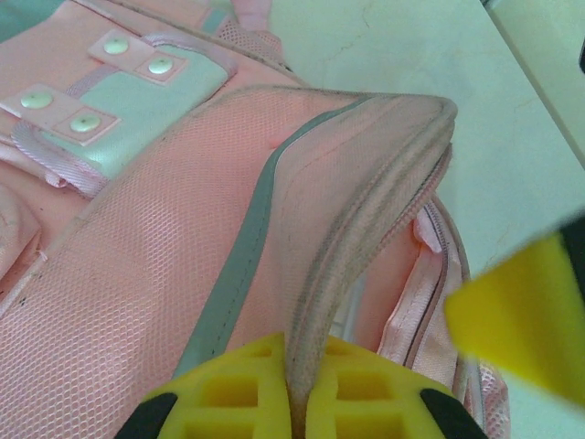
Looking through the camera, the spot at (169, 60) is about 8.3 in away.
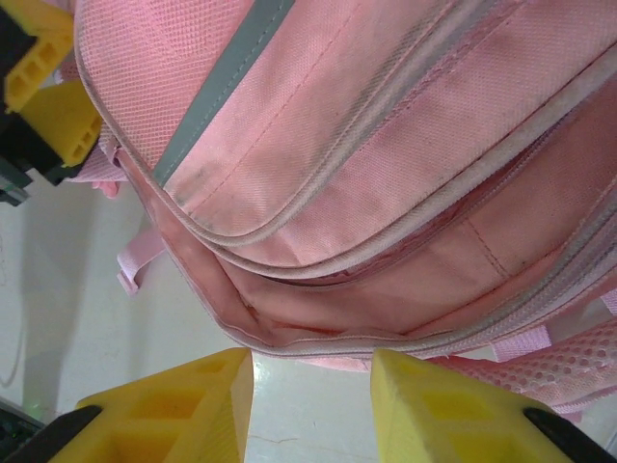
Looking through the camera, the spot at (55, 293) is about 15.2 in away.
